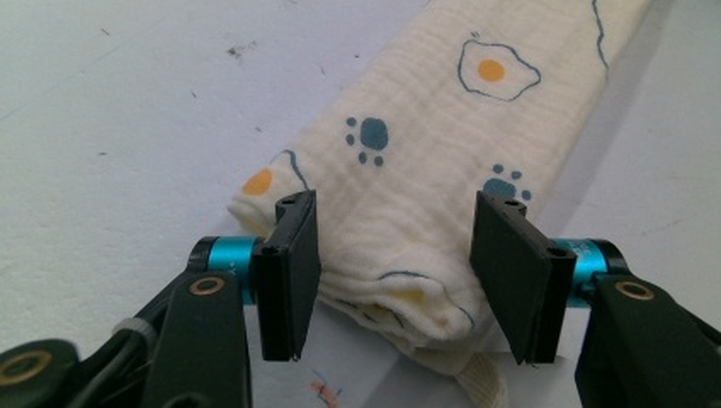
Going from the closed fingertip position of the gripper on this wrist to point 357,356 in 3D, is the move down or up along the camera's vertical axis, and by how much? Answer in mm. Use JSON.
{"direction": "down", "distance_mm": 36}

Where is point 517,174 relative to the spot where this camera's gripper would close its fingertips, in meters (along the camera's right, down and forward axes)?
(0.040, -0.017, 0.002)

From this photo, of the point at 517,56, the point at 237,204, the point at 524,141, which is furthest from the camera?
the point at 517,56

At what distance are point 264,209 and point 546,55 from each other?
12.7 cm

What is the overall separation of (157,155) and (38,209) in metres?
0.040

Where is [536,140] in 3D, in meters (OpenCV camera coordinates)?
(0.060, -0.022, 0.125)

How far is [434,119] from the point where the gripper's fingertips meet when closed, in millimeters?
40

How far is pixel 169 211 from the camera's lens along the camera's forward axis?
0.122m

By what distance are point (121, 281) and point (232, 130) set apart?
63 mm

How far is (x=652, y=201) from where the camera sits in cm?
13.3

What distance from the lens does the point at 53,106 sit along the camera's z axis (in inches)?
5.49

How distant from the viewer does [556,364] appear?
106 millimetres

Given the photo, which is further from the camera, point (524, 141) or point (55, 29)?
point (55, 29)

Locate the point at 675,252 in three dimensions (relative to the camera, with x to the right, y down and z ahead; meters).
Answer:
(0.107, 0.016, 0.124)

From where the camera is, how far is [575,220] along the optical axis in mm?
127

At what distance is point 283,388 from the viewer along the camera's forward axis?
99 mm

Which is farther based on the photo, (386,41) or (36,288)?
(386,41)

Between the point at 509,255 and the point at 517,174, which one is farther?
the point at 517,174

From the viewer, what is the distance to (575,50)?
151 millimetres

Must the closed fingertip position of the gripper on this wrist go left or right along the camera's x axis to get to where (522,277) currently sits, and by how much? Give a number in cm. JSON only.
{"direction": "right", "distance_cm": 2.2}

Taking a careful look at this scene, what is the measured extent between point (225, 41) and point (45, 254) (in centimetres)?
10.5

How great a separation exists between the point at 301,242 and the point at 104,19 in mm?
162

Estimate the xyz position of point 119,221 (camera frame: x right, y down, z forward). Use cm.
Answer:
(-7.8, 0.6, 11.9)

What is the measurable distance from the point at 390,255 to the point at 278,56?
108mm

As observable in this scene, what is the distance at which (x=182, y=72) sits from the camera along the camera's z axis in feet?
0.493

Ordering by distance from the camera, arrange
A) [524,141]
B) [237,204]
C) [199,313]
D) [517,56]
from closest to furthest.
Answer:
1. [199,313]
2. [237,204]
3. [524,141]
4. [517,56]

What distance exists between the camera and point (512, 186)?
0.113 m
